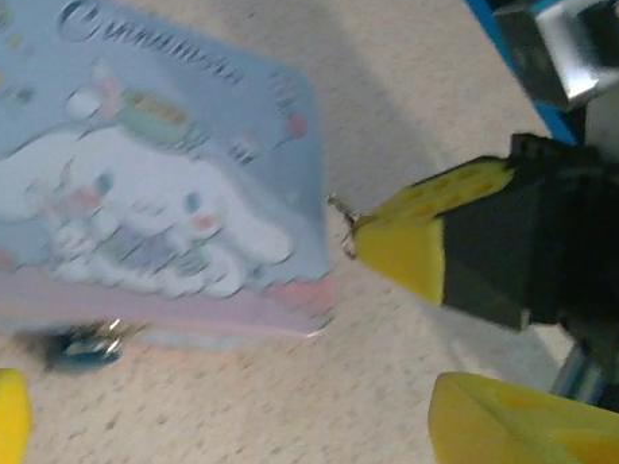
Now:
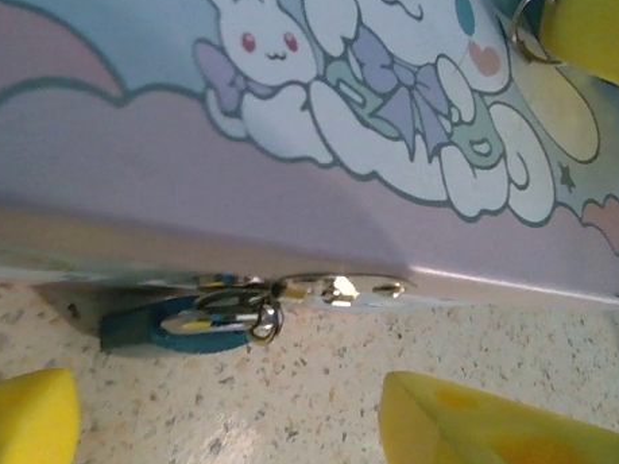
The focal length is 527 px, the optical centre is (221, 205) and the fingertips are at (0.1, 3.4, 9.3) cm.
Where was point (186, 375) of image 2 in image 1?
[93, 385]
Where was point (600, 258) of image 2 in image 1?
[278, 312]
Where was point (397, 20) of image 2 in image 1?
[142, 218]
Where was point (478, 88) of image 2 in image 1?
[192, 238]
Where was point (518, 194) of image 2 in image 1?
[212, 285]
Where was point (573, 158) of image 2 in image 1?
[267, 262]
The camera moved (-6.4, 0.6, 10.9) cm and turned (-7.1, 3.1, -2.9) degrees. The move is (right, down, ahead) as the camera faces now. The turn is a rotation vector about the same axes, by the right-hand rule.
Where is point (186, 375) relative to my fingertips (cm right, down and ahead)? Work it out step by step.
Same point in image 1: (93, 385)
Lens distortion: small
Corrected for the turn = (93, 385) rotated by (7.1, -3.1, 2.9) degrees = (60, 310)
Disparity in x = 60 - 186 = -126 px
Pixels from centre = 60 - 221 = -161 px
Depth = (focal length * move right - pixels from centre * move ahead) / disparity = (527 * (-6.4) - (-161) * 10.9) / (-126) = (-3372.8 - (-1754.9)) / (-126) = -1617.9 / (-126) = 12.8 cm
Right of the camera = (x - centre x) * depth / focal length = (186 - 221) * 12.8 / 527 = -0.9 cm
Down from the camera = (y - centre y) * depth / focal length = (375 - 205) * 12.8 / 527 = 4.1 cm
From the fingertips = (right, down, depth) - fingertips = (-0.9, 4.1, 12.8) - (0.1, 3.4, 9.3) = (-1.0, 0.7, 3.5) cm
Is that point where the fingertips would close? no
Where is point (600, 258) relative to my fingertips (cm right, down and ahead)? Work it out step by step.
Same point in image 1: (278, 312)
Lens distortion: small
Corrected for the turn = (278, 312) rotated by (7.1, -3.1, 2.9) degrees = (245, 247)
Disparity in x = 245 - 600 = -355 px
Pixels from centre = 245 - 221 = 24 px
Depth = (focal length * move right - pixels from centre * move ahead) / disparity = (527 * (-6.4) - 24 * 10.9) / (-355) = (-3372.8 - 261.6) / (-355) = -3634.4 / (-355) = 10.2 cm
Right of the camera ~ 7.5 cm
Down from the camera ~ 1.0 cm
From the fingertips = (right, down, depth) - fingertips = (7.5, 1.0, 10.2) - (0.1, 3.4, 9.3) = (7.4, -2.4, 0.9) cm
Is that point where the fingertips would close? no
